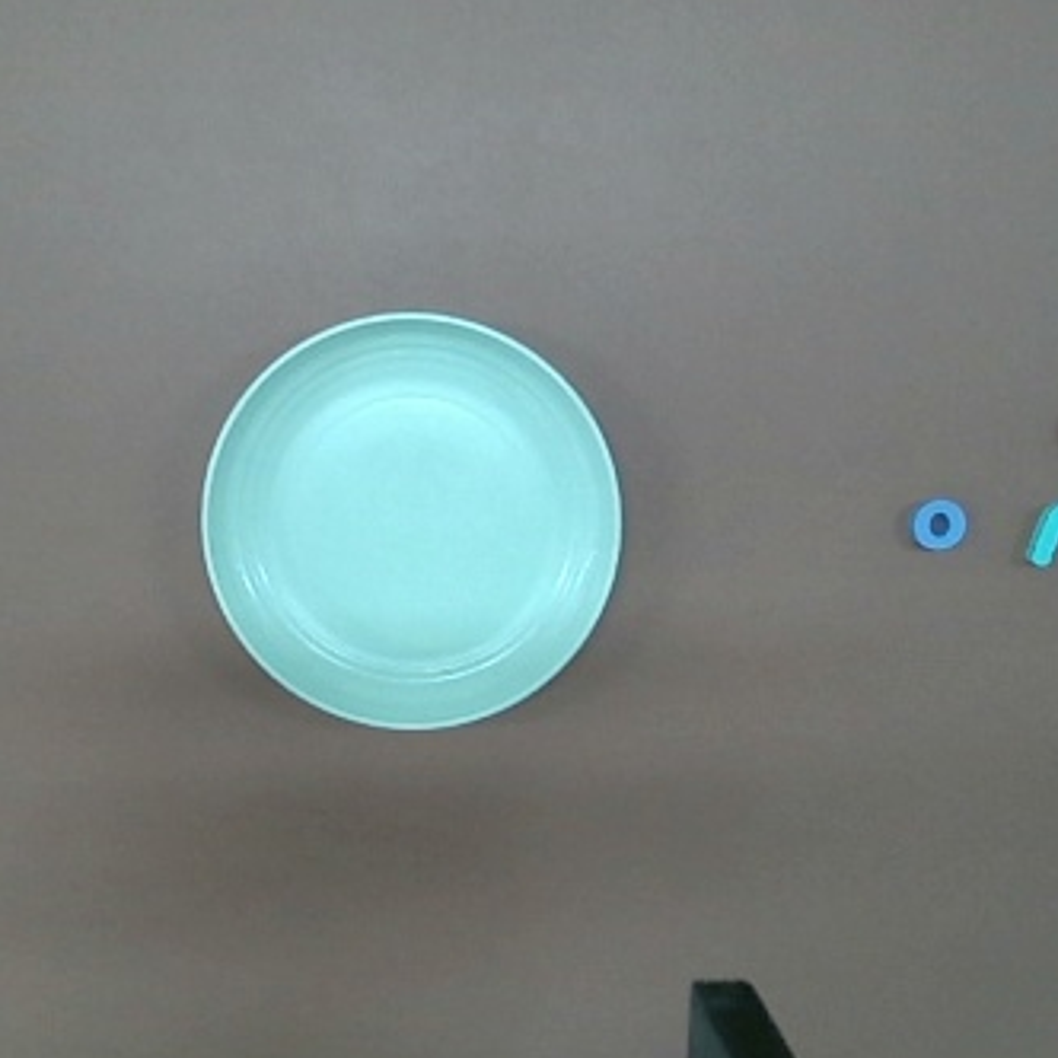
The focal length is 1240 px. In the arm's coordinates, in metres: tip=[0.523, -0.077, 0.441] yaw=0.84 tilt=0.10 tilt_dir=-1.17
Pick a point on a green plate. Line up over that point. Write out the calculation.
Green plate: pixel (409, 508)
Going straight down, the gripper lands at: (425, 506)
Offset right in the picture ≈ -0.009 m
Offset up in the picture ≈ -0.001 m
Picture right, in the arm's axes = (cos(yaw), sin(yaw)) = (cos(0.84), sin(0.84)) = (0.667, 0.745)
Picture up, in the arm's axes = (-sin(yaw), cos(yaw)) = (-0.745, 0.667)
Move = offset right × picture right + offset up × picture up = -0.009 × (0.667, 0.745) + (-0.001) × (-0.745, 0.667) = (-0.005, -0.007) m
Target = tip + move = (0.523, -0.077) + (-0.005, -0.007) = (0.518, -0.084) m
Length of the move = √((-0.005)² + (-0.007)²) = 0.009 m
Already lined up (within 0.02 m)? 0.009 < 0.02, so yes
